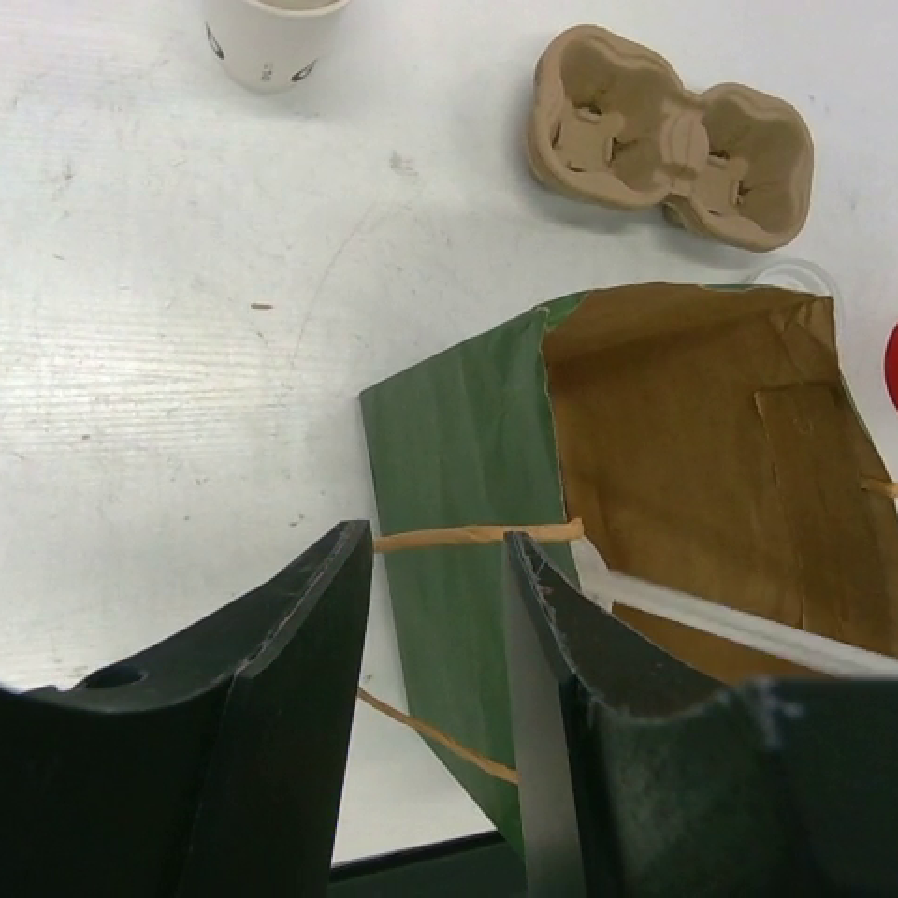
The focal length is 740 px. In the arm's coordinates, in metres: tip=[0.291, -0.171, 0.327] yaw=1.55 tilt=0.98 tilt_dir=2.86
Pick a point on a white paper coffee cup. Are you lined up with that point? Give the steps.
White paper coffee cup: pixel (268, 45)
Going straight down, the gripper lands at: (267, 505)
Gap right in the picture: about -0.013 m
Gap up in the picture: about 0.241 m
Picture right, in the arm's axes = (cos(yaw), sin(yaw)) = (cos(1.55), sin(1.55)) = (0.021, 1.000)
Picture up, in the arm's axes = (-sin(yaw), cos(yaw)) = (-1.000, 0.021)
Move = gap right * picture right + gap up * picture up = -0.013 * (0.021, 1.000) + 0.241 * (-1.000, 0.021) = (-0.241, -0.008) m
New position = tip + move = (0.291, -0.171) + (-0.241, -0.008) = (0.050, -0.179) m
Length of the move = sqrt((-0.241)^2 + (-0.008)^2) = 0.241 m
Lined up (within 0.02 m)? 0.241 >= 0.02, so no
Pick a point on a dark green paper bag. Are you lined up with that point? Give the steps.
Dark green paper bag: pixel (680, 416)
Going straight down, the gripper lands at: (267, 505)
Gap right in the picture: about 0.168 m
Gap up in the picture: about 0.046 m
Picture right, in the arm's axes = (cos(yaw), sin(yaw)) = (cos(1.55), sin(1.55)) = (0.021, 1.000)
Picture up, in the arm's axes = (-sin(yaw), cos(yaw)) = (-1.000, 0.021)
Move = gap right * picture right + gap up * picture up = 0.168 * (0.021, 1.000) + 0.046 * (-1.000, 0.021) = (-0.042, 0.169) m
New position = tip + move = (0.291, -0.171) + (-0.042, 0.169) = (0.249, -0.002) m
Length of the move = sqrt((-0.042)^2 + 0.169^2) = 0.174 m
Lined up (within 0.02 m)? 0.174 >= 0.02, so no
